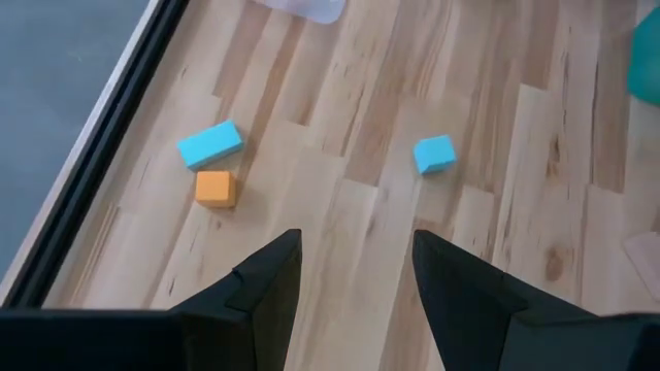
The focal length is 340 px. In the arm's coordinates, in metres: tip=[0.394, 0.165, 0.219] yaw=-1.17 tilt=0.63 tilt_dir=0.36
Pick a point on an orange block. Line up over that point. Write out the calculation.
Orange block: at (217, 181)
Where the gripper would land: (336, 273)
Gap right in the image ≈ -0.115 m
Gap up in the image ≈ 0.082 m
Image right, in the arm's axes = (cos(yaw), sin(yaw)) = (cos(-1.17), sin(-1.17)) = (0.390, -0.921)
Image up, in the arm's axes = (-sin(yaw), cos(yaw)) = (0.921, 0.390)
Move = gap right × image right + gap up × image up = -0.115 × (0.390, -0.921) + 0.082 × (0.921, 0.390) = (0.031, 0.138) m
Goal = tip + move = (0.394, 0.165) + (0.031, 0.138) = (0.425, 0.303) m
Distance to move = √(0.031² + 0.138²) = 0.141 m
Lined up before moving (within 0.02 m)? 0.141 ≥ 0.02, so no
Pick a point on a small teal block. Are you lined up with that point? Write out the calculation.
Small teal block: at (217, 142)
Where the gripper would land: (336, 273)
Gap right in the image ≈ -0.124 m
Gap up in the image ≈ 0.128 m
Image right, in the arm's axes = (cos(yaw), sin(yaw)) = (cos(-1.17), sin(-1.17)) = (0.390, -0.921)
Image up, in the arm's axes = (-sin(yaw), cos(yaw)) = (0.921, 0.390)
Move = gap right × image right + gap up × image up = -0.124 × (0.390, -0.921) + 0.128 × (0.921, 0.390) = (0.070, 0.164) m
Goal = tip + move = (0.394, 0.165) + (0.070, 0.164) = (0.464, 0.329) m
Distance to move = √(0.070² + 0.164²) = 0.178 m
Lined up (within 0.02 m)? 0.178 ≥ 0.02, so no
